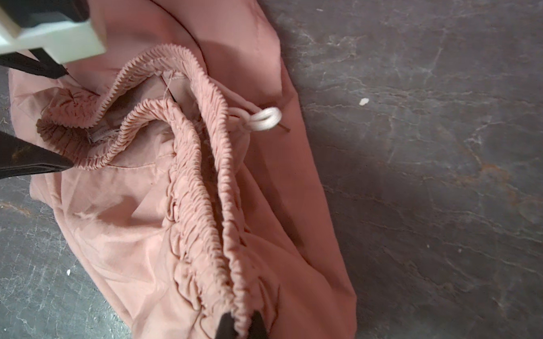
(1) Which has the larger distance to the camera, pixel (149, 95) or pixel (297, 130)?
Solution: Pixel (297, 130) is the more distant one.
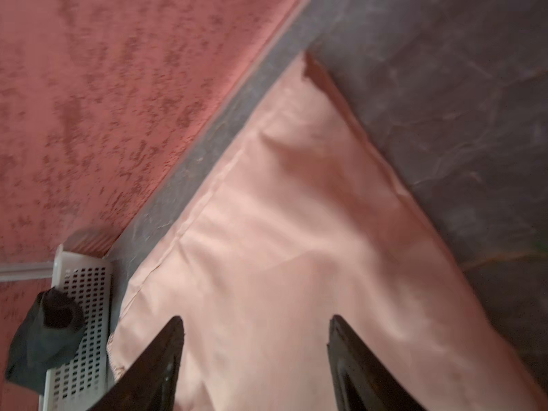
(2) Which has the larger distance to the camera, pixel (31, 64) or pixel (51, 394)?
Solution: Pixel (51, 394) is the more distant one.
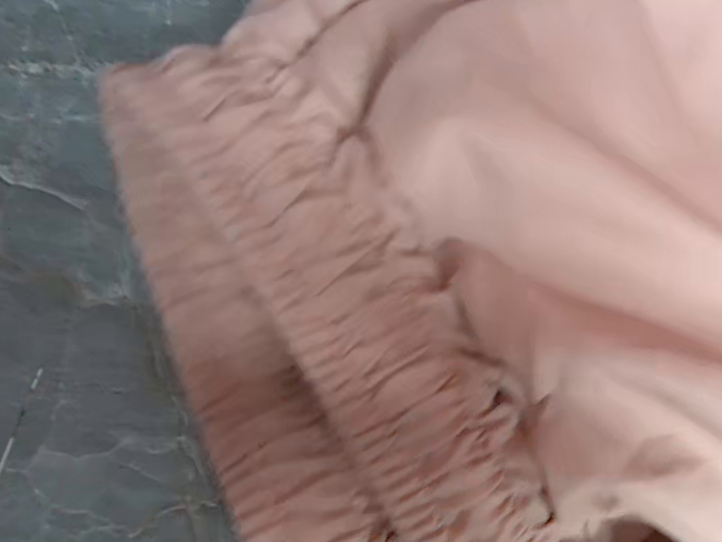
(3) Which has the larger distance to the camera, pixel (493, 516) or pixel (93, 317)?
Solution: Pixel (93, 317) is the more distant one.
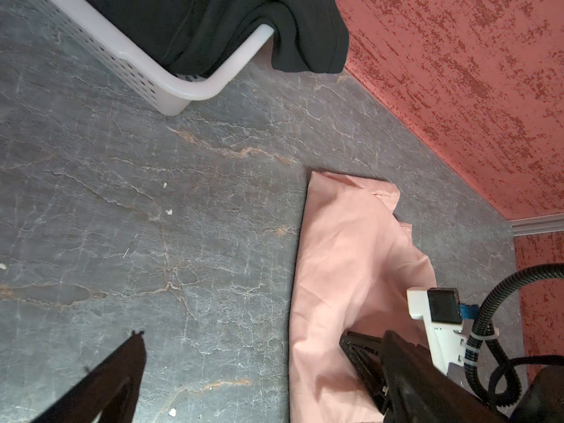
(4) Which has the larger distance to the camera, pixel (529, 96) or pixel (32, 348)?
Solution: Pixel (529, 96) is the more distant one.
